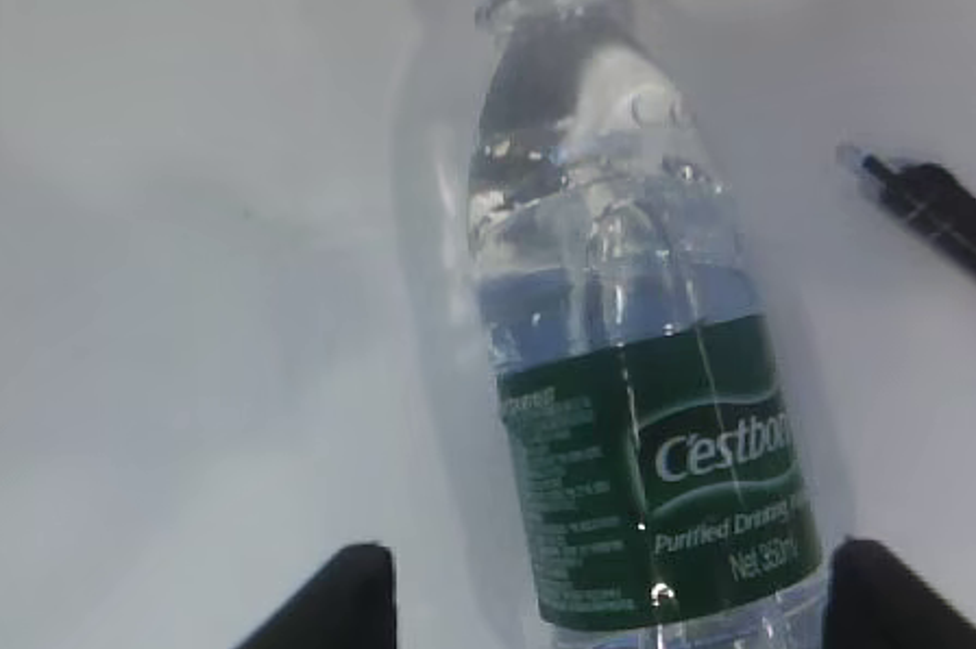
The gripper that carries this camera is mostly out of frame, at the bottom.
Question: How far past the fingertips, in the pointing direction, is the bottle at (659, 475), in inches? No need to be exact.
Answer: approximately 3 inches

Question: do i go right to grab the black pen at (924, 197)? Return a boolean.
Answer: true

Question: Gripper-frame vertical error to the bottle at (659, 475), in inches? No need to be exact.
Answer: down by 1 inch

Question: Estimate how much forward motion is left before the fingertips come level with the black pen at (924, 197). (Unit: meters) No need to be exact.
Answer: approximately 0.16 meters

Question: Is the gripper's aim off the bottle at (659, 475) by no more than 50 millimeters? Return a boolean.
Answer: true

